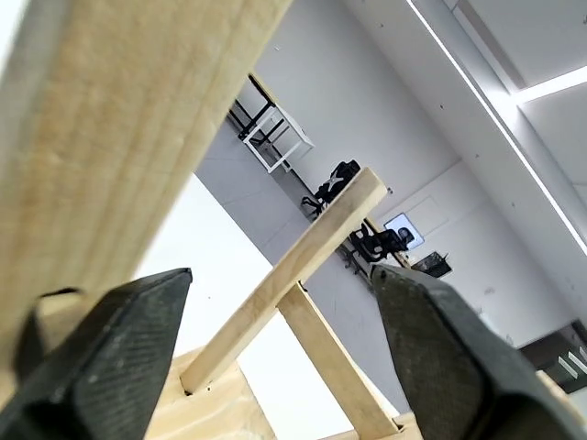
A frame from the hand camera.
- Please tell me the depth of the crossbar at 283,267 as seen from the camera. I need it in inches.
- 7.6 inches or so.
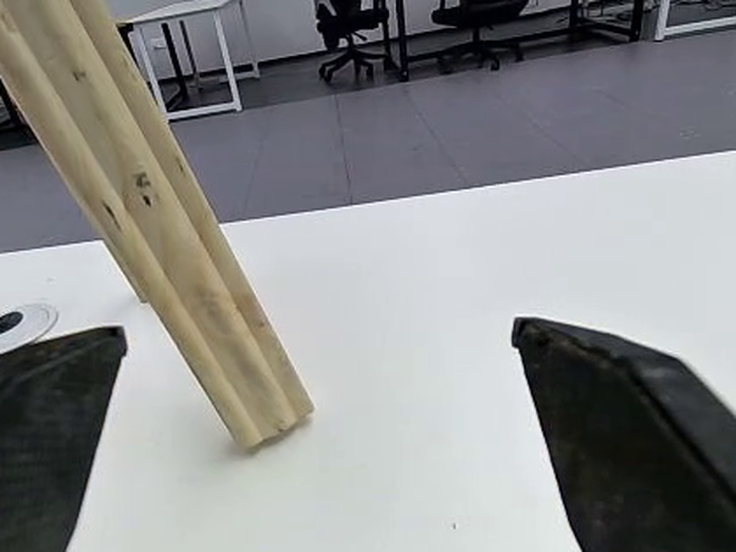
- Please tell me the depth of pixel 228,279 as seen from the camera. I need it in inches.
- 7.7 inches or so.
